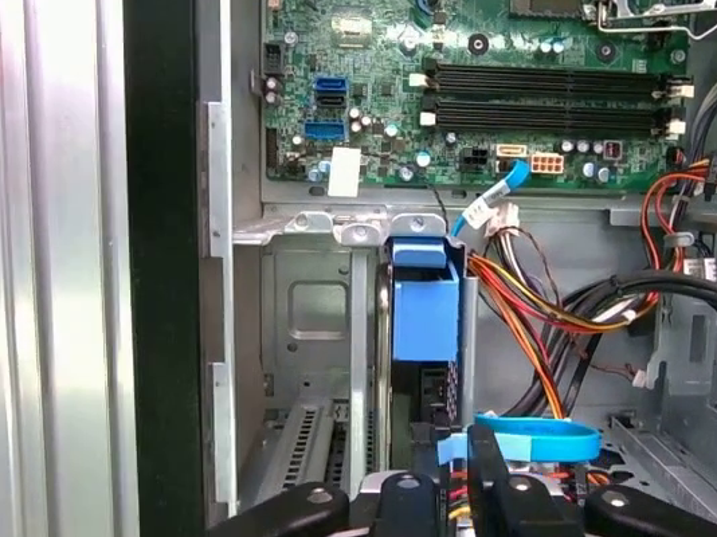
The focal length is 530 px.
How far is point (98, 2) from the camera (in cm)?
30.4
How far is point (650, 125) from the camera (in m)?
0.309
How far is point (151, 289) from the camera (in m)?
0.150
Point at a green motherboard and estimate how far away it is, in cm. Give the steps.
Pixel: (433, 44)
Edges: (265, 53), (686, 53)
Size in pixels = 686 − 265 = 421 px
True size ≈ 24.4 cm
Distance from the camera = focal length × true size / size in pixels = 530 × 24.4 / 421 = 30.7 cm
